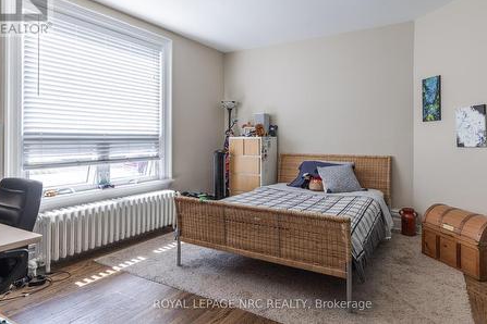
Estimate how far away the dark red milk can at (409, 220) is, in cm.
363.9
